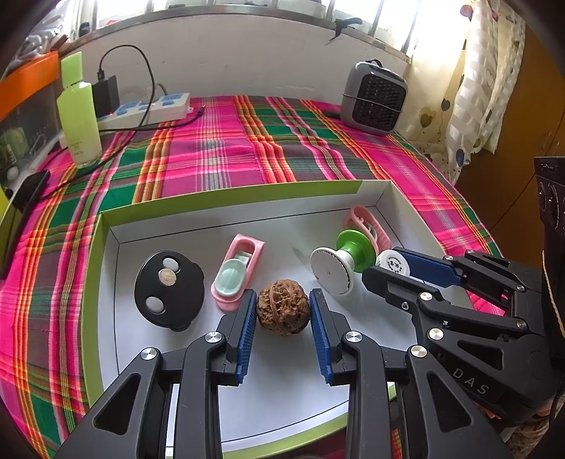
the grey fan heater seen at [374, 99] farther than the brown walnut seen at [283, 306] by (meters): 0.187
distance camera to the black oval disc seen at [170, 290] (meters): 0.101
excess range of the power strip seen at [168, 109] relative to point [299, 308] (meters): 0.146
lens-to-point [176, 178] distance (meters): 0.184
